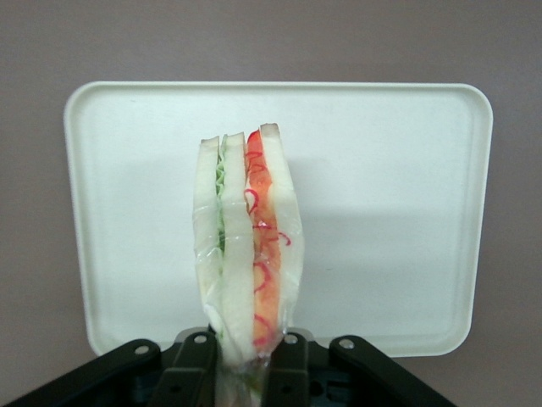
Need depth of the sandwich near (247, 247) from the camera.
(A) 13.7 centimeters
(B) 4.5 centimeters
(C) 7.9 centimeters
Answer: A
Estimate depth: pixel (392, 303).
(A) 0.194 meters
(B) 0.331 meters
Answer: B
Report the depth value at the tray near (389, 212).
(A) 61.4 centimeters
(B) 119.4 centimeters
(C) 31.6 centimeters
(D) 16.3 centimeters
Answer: C
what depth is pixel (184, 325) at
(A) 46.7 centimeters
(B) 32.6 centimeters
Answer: B
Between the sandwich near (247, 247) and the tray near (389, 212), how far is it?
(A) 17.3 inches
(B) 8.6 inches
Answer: B
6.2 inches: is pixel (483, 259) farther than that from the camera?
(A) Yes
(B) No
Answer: A
